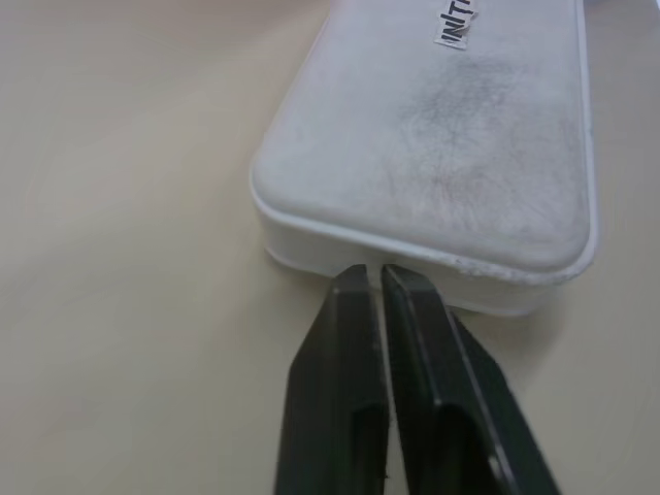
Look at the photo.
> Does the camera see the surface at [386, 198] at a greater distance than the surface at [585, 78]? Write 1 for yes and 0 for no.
0
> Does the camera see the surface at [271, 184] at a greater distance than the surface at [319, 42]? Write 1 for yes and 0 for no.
0
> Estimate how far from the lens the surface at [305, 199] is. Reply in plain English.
Close to 3.8 inches.
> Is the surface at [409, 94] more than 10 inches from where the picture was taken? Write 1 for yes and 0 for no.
0
